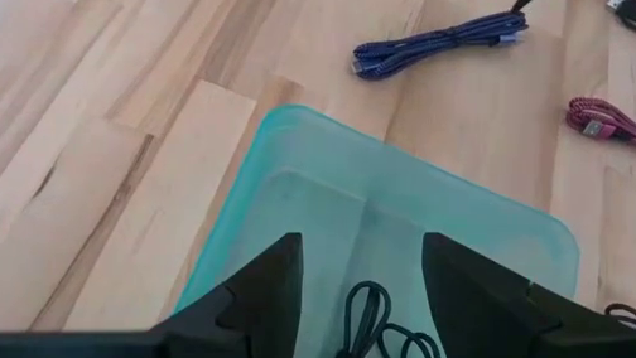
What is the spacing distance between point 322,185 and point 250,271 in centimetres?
19.3

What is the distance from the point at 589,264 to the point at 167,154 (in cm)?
31.0

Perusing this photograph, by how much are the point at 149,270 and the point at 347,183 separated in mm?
131

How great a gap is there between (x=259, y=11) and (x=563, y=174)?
0.270 m

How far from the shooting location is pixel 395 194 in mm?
259

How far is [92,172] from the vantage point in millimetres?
244

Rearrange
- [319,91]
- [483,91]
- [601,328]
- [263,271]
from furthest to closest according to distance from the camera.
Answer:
[483,91] → [319,91] → [263,271] → [601,328]

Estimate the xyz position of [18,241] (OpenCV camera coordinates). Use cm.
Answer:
(-16.2, 3.4, 22.3)

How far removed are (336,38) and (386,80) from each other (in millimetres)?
51

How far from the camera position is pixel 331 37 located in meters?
0.316

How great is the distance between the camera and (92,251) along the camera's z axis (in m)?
0.230

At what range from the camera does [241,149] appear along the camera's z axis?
270 mm

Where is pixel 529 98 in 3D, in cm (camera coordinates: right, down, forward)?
(17.8, -6.7, 33.8)

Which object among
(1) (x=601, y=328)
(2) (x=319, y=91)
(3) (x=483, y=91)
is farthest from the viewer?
(3) (x=483, y=91)

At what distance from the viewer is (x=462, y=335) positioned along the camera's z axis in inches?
3.21

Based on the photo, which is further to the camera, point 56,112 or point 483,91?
point 483,91

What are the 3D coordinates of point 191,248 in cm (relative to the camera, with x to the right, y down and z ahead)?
(-7.4, 4.1, 24.1)

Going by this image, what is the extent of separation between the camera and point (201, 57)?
0.286 m

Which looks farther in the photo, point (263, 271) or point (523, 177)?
point (523, 177)

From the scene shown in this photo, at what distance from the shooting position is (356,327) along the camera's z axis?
0.244 metres

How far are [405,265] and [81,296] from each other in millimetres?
190

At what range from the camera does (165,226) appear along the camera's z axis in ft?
0.796

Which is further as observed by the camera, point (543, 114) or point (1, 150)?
point (543, 114)
